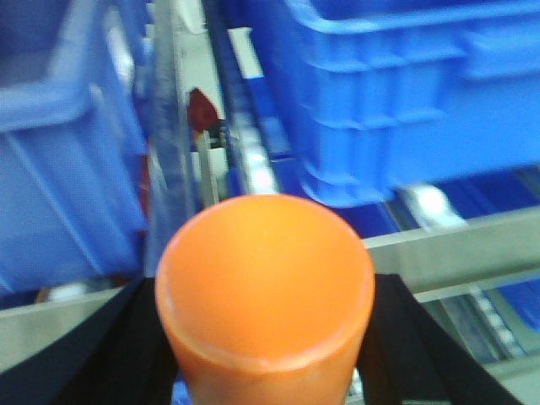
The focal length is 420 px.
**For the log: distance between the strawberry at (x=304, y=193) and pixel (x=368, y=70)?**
I can't tell, because I don't see any strawberry.

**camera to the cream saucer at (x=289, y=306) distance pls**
No cream saucer in view, so I can't say.

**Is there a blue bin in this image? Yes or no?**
Yes.

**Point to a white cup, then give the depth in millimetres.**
No white cup in view, so I can't say.

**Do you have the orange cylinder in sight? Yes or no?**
Yes.

